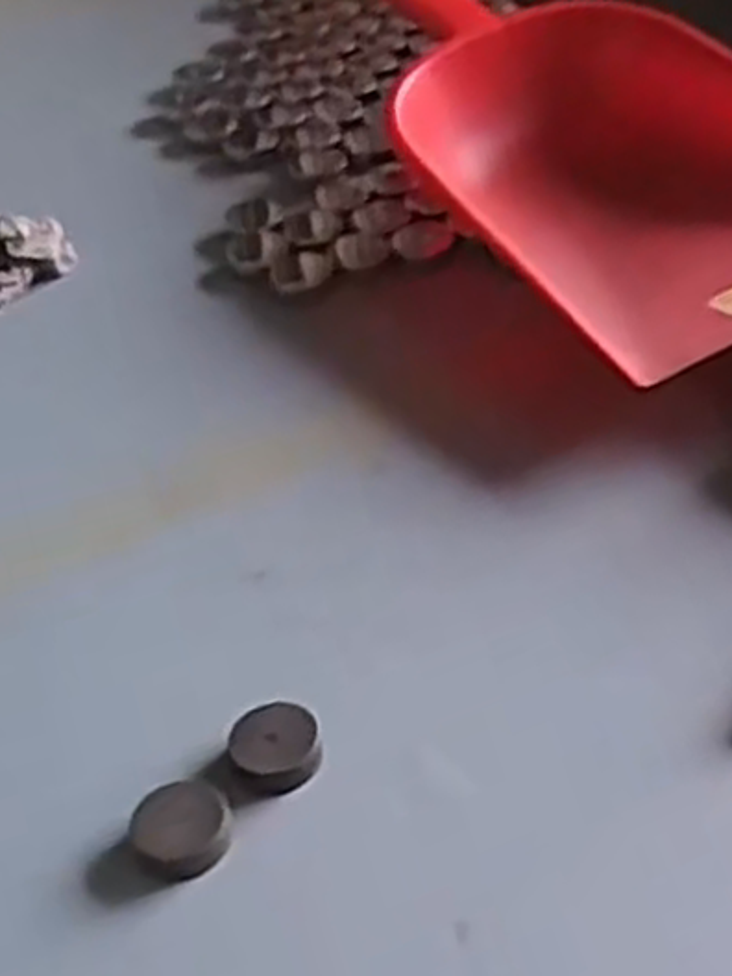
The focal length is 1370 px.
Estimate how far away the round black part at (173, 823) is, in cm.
48.0
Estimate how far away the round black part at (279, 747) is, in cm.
50.6
